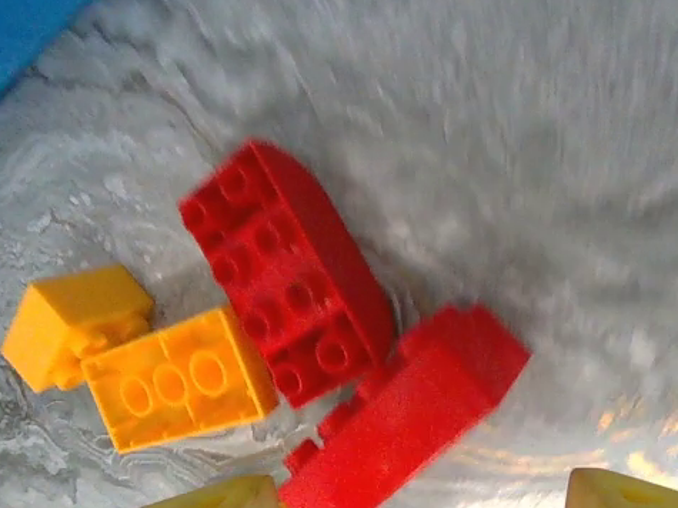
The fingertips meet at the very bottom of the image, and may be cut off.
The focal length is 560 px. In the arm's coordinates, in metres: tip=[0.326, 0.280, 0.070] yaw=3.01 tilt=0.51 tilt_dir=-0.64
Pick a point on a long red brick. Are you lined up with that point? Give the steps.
Long red brick: pixel (416, 400)
Going straight down, the gripper lands at: (472, 441)
Offset right in the image: about -0.012 m
Offset up in the image: about 0.007 m
Image right, in the arm's axes = (cos(yaw), sin(yaw)) = (cos(3.01), sin(3.01)) = (-0.991, 0.131)
Image up, in the arm's axes = (-sin(yaw), cos(yaw)) = (-0.131, -0.991)
Move = offset right * image right + offset up * image up = -0.012 * (-0.991, 0.131) + 0.007 * (-0.131, -0.991) = (0.011, -0.009) m
Goal = tip + move = (0.326, 0.280) + (0.011, -0.009) = (0.337, 0.271) m
Length of the move = sqrt(0.011^2 + (-0.009)^2) = 0.014 m
Lined up (within 0.02 m)? 0.014 < 0.02, so yes
